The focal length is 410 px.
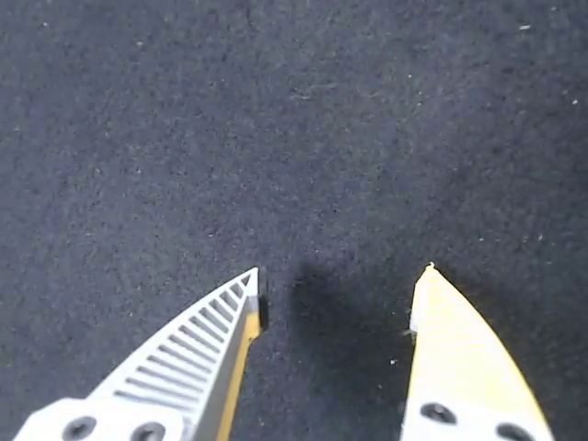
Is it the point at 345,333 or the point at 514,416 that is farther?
the point at 345,333

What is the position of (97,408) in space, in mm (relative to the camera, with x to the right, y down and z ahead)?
(-37, 35, 78)

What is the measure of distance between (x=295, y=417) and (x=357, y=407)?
0.025 m

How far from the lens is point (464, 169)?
146mm

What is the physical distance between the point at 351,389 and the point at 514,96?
4.68 inches

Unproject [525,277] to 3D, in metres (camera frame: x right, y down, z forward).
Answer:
(0.077, 0.018, 0.138)

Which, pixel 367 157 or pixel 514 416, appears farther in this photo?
pixel 367 157

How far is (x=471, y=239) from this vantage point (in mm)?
144

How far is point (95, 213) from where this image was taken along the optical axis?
0.182m

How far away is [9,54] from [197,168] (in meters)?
0.122

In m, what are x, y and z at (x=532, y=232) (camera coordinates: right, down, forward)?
(0.080, 0.003, 0.139)

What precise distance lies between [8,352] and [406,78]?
20.7cm

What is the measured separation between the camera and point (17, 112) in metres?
0.201

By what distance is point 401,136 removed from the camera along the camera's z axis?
0.500ft

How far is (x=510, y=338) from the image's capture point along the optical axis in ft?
0.459

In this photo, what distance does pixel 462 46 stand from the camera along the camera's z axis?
0.487ft

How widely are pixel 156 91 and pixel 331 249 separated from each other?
0.101m

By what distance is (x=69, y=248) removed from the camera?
0.184 m

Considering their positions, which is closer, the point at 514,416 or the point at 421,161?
the point at 514,416

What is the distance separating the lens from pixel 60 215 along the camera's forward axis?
187 mm

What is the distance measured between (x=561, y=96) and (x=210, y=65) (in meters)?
0.130
